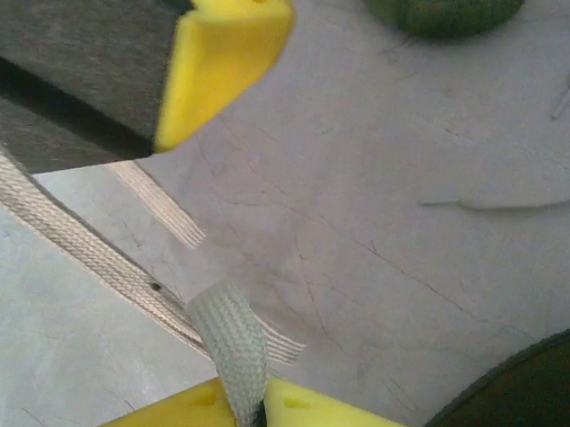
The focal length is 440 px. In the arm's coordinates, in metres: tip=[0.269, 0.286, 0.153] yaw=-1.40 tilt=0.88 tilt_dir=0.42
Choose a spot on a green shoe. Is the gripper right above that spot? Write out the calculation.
Green shoe: pixel (530, 426)
Where the gripper would land: (333, 407)
Offset right in the picture ~ 0.076 m
Offset up in the picture ~ -0.008 m
Picture right, in the arm's axes = (cos(yaw), sin(yaw)) = (cos(-1.40), sin(-1.40)) = (0.170, -0.985)
Picture up, in the arm's axes = (-sin(yaw), cos(yaw)) = (0.985, 0.170)
Move = offset right * picture right + offset up * picture up = 0.076 * (0.170, -0.985) + (-0.008) * (0.985, 0.170) = (0.005, -0.076) m
Target = tip + move = (0.269, 0.286) + (0.005, -0.076) = (0.274, 0.210) m
Distance to move = sqrt(0.005**2 + (-0.076)**2) = 0.076 m
Lined up (within 0.02 m)? 0.076 >= 0.02, so no
